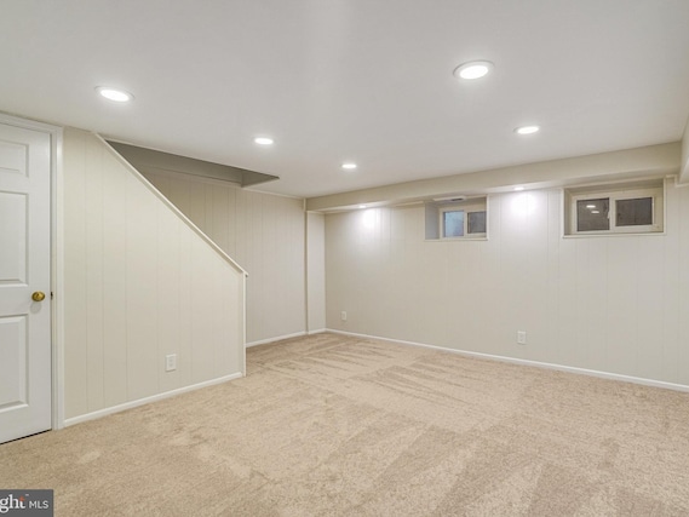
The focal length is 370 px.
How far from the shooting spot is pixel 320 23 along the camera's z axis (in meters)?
1.51

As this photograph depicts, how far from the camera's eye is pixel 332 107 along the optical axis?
235cm

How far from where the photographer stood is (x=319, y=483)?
6.53ft

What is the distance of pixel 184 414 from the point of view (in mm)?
2917

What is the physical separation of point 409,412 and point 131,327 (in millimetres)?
2309

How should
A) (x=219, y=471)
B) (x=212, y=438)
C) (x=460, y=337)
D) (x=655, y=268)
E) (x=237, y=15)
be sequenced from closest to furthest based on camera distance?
(x=237, y=15) → (x=219, y=471) → (x=212, y=438) → (x=655, y=268) → (x=460, y=337)

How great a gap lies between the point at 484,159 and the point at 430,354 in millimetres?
2393

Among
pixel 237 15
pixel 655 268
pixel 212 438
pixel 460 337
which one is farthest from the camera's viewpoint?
pixel 460 337

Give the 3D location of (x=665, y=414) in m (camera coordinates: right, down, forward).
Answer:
(2.42, 1.18, 2.73)

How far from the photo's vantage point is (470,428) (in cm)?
260

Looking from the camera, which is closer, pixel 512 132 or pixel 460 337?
pixel 512 132

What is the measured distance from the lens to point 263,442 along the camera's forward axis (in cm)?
245

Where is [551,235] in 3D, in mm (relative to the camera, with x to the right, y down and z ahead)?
(2200, -245, 3881)

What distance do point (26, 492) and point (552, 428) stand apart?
3155 millimetres

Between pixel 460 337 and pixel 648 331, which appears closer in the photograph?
pixel 648 331

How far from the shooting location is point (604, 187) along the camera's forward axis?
12.0 ft

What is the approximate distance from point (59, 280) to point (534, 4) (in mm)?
3220

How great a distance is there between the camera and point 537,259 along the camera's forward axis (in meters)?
3.98

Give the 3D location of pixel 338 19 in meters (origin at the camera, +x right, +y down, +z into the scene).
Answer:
(-0.02, -0.94, 1.48)

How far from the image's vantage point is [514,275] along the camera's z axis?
4141 mm

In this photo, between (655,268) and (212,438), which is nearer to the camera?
(212,438)

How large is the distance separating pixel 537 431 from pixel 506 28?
8.05 ft

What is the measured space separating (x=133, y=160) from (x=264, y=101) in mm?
2389
